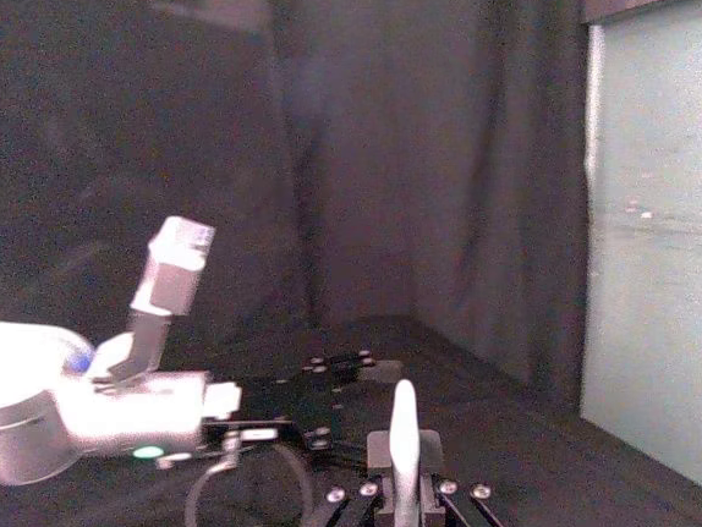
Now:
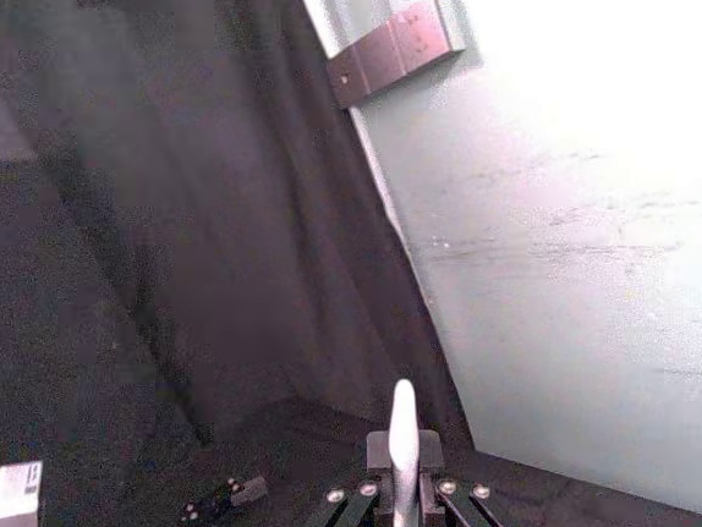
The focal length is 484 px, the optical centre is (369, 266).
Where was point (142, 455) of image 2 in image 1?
[256, 310]
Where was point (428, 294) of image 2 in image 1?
[596, 265]
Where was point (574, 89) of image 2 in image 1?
out of view
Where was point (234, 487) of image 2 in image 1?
[365, 360]
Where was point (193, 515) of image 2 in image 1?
[319, 368]
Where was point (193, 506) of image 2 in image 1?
[322, 360]
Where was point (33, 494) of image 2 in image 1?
[197, 254]
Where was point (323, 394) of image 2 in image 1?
[440, 326]
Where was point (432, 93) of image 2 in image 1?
out of view
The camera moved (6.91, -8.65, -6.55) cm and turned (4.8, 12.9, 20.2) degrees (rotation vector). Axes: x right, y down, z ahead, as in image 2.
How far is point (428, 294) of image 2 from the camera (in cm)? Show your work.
Match in image 1: (596, 265)
Lens distortion: small
Without the rotation = (596, 265) rotated by (-4.8, -12.9, -20.2) degrees = (469, 249)
Disparity in y = 249 - 294 = -45 px
Pixels from centre = 249 - 266 = -17 px
Depth = (focal length * move down - pixels from centre * move ahead) / disparity = (484 * (-8.65) - (-17) * (-6.55)) / (-45) = (-4186.6 - 111.35) / (-45) = -4297.95 / (-45) = 95.5 cm
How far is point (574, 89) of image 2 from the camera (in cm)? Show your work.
Match in image 1: out of view, so can't triangulate
Estimated depth ~ 62.8 cm
